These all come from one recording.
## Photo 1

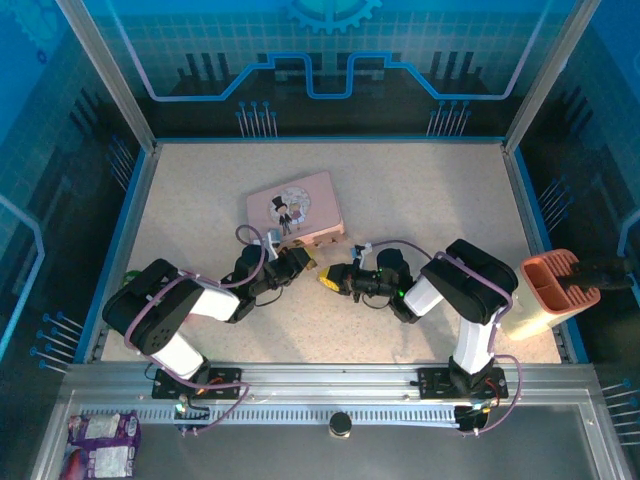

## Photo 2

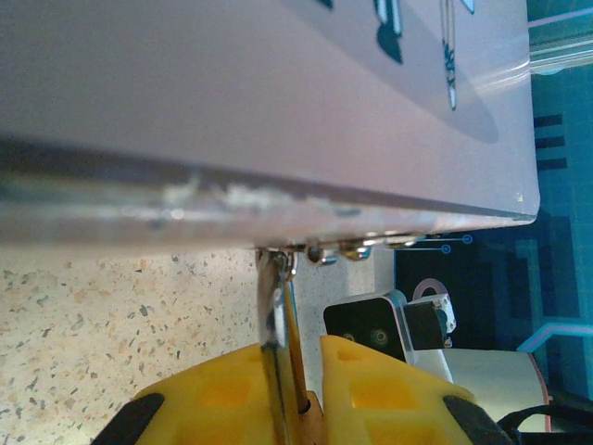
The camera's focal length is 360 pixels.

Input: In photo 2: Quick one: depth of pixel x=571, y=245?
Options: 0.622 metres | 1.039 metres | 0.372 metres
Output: 0.622 metres
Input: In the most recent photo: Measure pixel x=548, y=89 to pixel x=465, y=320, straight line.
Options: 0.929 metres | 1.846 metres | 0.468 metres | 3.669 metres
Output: 0.468 metres
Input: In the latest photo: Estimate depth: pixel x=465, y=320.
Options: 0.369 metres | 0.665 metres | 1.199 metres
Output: 0.665 metres
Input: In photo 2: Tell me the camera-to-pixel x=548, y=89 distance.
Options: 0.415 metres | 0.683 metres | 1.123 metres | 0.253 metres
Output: 0.683 metres
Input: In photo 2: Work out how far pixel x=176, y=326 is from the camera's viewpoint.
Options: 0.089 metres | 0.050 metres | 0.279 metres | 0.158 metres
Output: 0.158 metres
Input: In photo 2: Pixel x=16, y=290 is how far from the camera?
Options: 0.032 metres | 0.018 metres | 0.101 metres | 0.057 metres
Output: 0.101 metres
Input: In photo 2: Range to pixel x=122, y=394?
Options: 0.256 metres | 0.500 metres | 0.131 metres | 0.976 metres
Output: 0.131 metres
